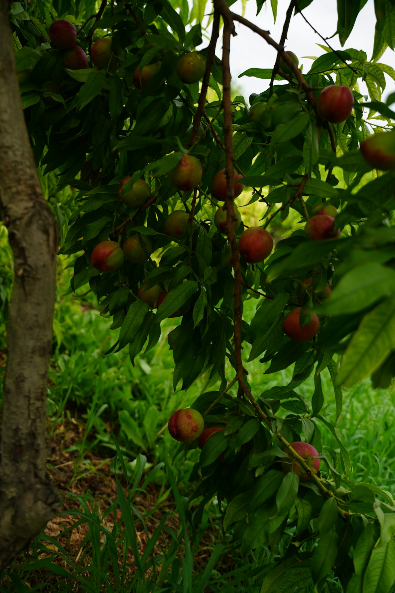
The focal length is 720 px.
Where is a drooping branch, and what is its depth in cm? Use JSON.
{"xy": [205, 78], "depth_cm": 110.3}
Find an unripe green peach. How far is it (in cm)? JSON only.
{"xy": [186, 424], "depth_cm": 112.9}
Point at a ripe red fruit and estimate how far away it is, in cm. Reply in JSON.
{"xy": [307, 456], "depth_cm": 112.3}
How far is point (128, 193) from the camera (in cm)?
111.0
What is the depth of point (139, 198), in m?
1.14
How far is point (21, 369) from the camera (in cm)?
90.9
